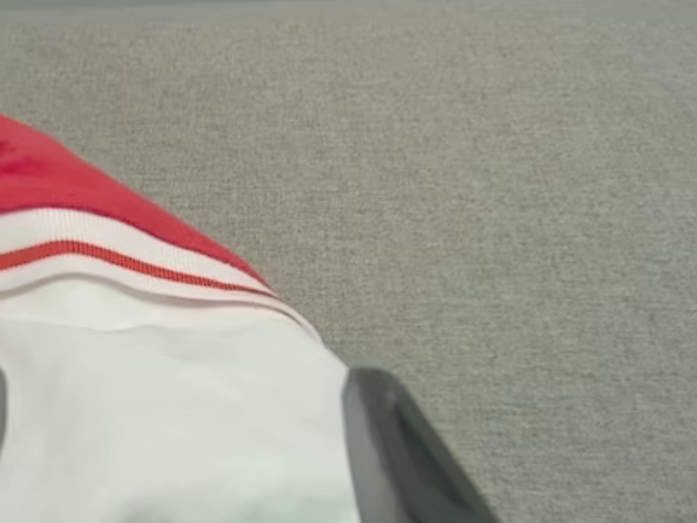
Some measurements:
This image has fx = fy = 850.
The depth of the white sleeve at (146, 520) is 13 cm.
Checking the surface at (367, 122) against the surface at (281, 32), the one with less depth is the surface at (367, 122).
Relative to the camera, the surface at (97, 414) sits at a depth of 15 cm.
In terms of distance to the camera, between the surface at (537, 63) and the surface at (538, 153) the larger belongs to the surface at (537, 63).
Looking through the camera, the surface at (613, 135) is about 33 cm away.
The depth of the surface at (61, 23) is 38 cm.
Taking depth into account, the white sleeve at (146, 520) and the surface at (61, 23) are 30 cm apart.
